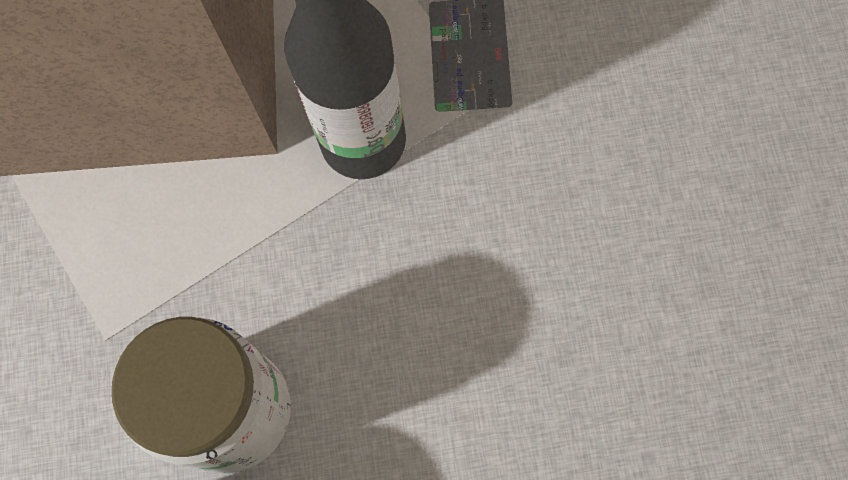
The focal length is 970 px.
distance from camera to the card at x=469, y=55, in meters? A rough figure will do. Number only.

0.68

How far away from the viewer does the jar at x=200, y=396 sit, in meters? A rough figure will do. Number only.

0.51

The surface at x=702, y=192 or the surface at x=194, y=422, which one's closer?

surface at x=194, y=422

Which one's further back, the surface at x=78, y=26 or the surface at x=445, y=104?

surface at x=445, y=104

Find the depth of the surface at x=421, y=122. Use meters. A rough figure will do. Number only.

0.67

For this image, determine the depth of the surface at x=381, y=5. Use meters. A rough figure will do. Number only.

0.70

